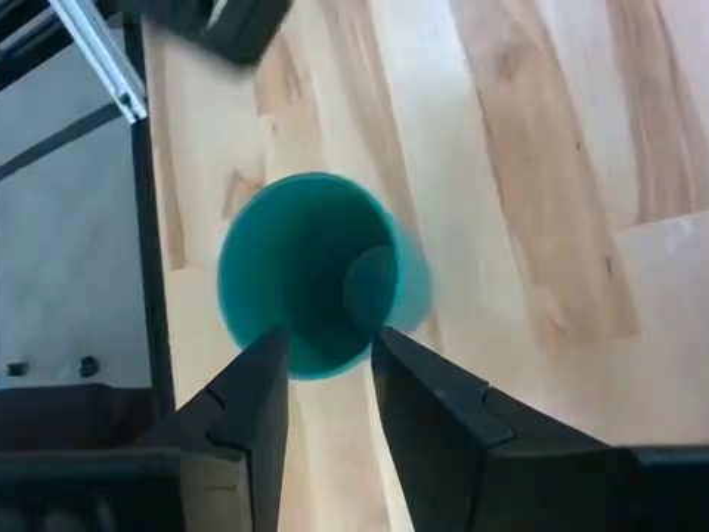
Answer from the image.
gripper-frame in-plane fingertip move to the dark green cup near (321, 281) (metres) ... right: 0.003, down: 0.044
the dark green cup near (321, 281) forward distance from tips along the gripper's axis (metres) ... 0.143
